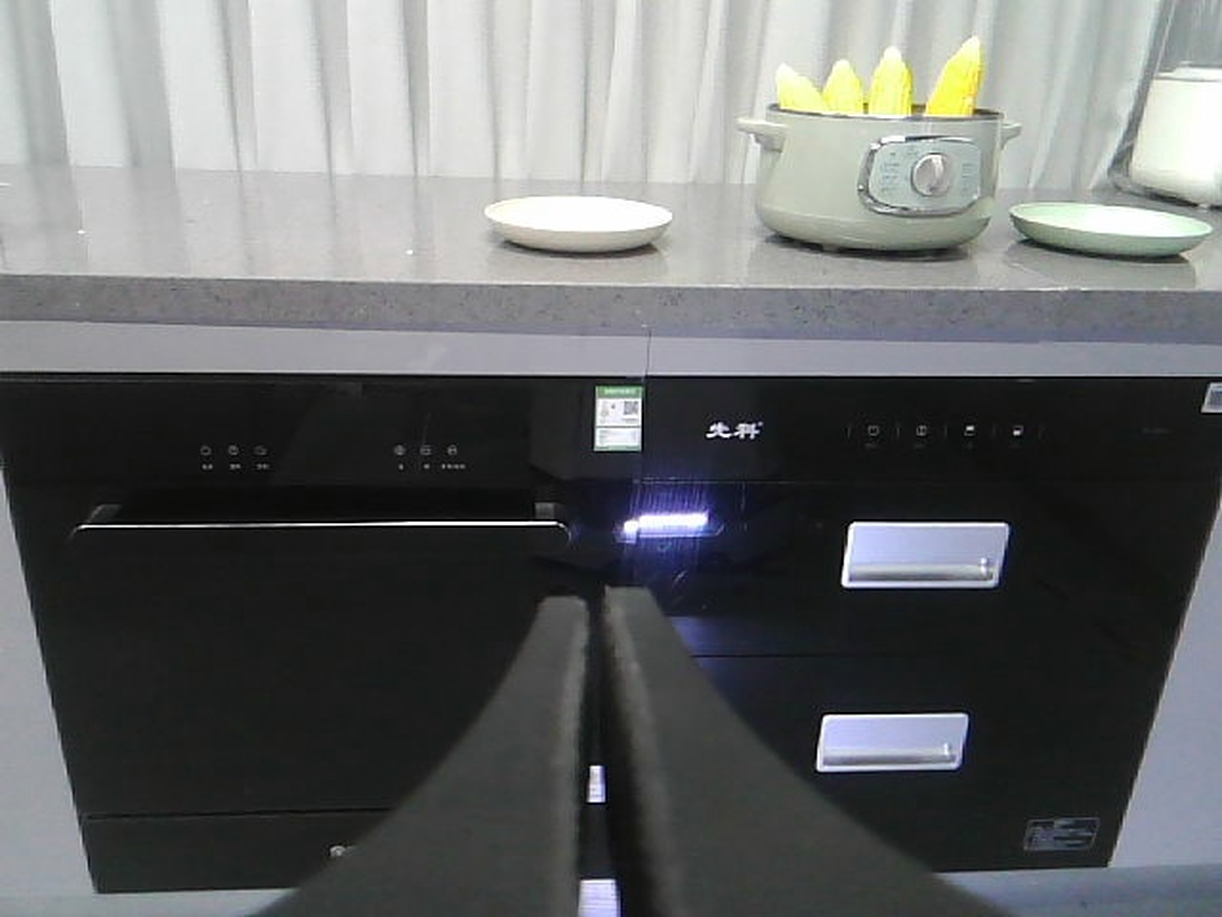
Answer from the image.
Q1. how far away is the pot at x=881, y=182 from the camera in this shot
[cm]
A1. About 91.0cm.

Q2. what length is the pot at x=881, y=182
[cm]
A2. It's about 23.4cm long.

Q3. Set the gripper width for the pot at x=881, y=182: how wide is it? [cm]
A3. About 12.4cm.

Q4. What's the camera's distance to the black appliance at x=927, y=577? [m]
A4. Close to 0.985m.

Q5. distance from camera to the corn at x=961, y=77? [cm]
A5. It's roughly 101.1cm from the lens.

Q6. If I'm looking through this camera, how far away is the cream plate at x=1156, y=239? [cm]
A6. It's 95.8cm away.

